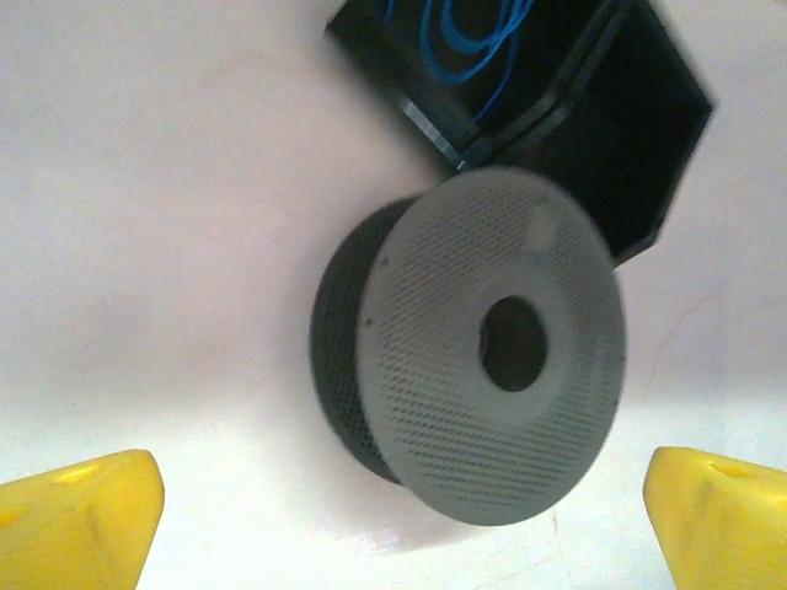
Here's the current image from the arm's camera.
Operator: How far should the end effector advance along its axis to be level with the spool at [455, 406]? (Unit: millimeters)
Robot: 134 millimeters
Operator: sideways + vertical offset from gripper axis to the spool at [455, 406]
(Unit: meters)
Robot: Right 0.030 meters; down 0.091 meters
